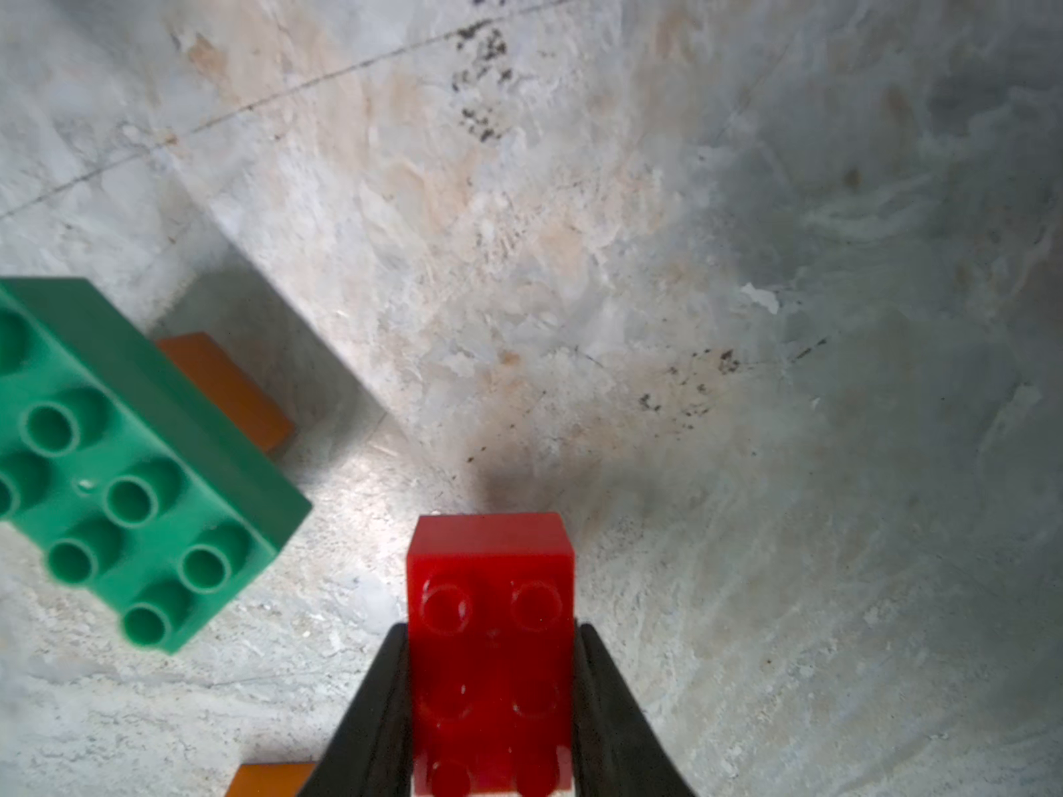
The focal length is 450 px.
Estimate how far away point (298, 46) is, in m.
0.100
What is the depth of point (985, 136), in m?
0.109
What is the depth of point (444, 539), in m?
0.089
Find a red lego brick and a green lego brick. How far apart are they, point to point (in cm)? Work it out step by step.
Red lego brick: pixel (489, 566), depth ~ 8.2 cm
Green lego brick: pixel (86, 446), depth ~ 7.5 cm
Offset in the image plane ~ 7.1 cm
Depth offset = 8.2 - 7.5 = 0.7 cm
Distance = sqrt(offset in the image plane**2 + depth offset**2) = sqrt(7.1**2 + 0.7**2) = 7.1 cm
